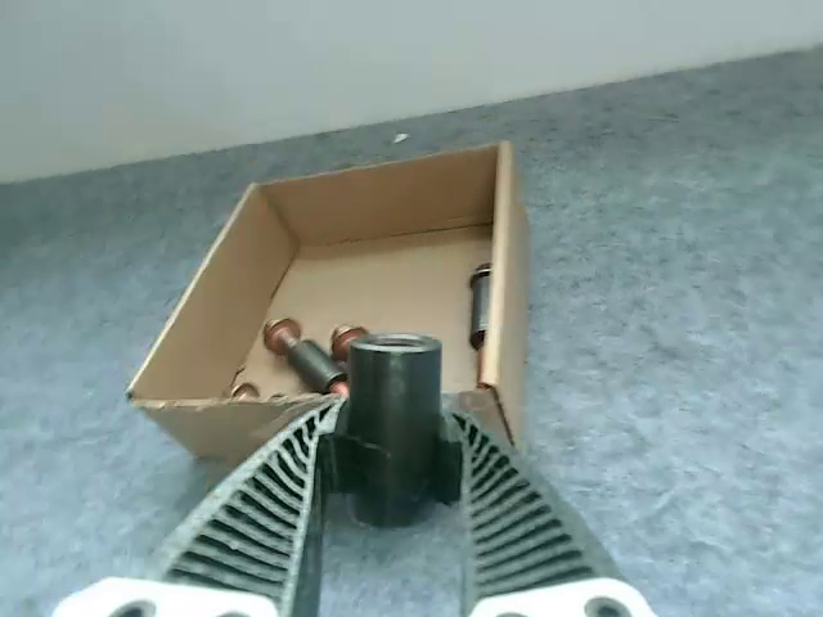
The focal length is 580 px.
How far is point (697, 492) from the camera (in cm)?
19.9
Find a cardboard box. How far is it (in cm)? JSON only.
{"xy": [376, 247], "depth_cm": 34.7}
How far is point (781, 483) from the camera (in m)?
0.194
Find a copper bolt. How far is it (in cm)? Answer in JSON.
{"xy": [280, 334], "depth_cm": 29.2}
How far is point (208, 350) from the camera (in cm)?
28.2
